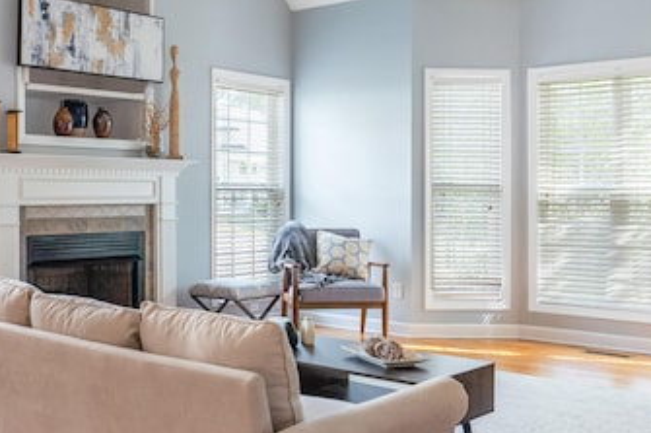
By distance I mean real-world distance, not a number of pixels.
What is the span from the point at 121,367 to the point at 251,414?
0.47 m

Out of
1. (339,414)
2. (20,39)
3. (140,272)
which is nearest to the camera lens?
(339,414)

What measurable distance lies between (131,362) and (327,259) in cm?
433

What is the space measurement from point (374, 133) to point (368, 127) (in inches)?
3.1

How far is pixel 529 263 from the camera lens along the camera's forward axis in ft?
22.9

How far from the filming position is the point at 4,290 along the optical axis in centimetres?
291

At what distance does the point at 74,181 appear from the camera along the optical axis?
17.7 feet

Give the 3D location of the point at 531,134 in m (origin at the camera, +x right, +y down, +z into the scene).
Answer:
(1.66, -0.68, 6.95)

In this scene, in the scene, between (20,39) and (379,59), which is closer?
(20,39)

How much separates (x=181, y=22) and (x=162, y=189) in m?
1.37

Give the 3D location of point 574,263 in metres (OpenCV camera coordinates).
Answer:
(1.94, 0.36, 6.82)

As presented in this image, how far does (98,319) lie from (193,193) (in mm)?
4000

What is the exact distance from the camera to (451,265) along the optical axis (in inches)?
275

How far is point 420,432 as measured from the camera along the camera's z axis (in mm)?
2518

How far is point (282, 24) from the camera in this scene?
7462mm

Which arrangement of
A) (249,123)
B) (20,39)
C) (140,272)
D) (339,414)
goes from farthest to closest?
(249,123)
(140,272)
(20,39)
(339,414)

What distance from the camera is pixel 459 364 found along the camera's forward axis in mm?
3820

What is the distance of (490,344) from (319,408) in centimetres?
400

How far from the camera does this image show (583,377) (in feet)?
18.4

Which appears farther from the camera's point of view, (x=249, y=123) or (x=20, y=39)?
(x=249, y=123)

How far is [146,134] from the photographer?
6058 millimetres

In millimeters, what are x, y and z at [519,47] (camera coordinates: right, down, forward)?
(1588, -1406, 6985)

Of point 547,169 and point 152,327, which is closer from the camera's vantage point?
point 152,327
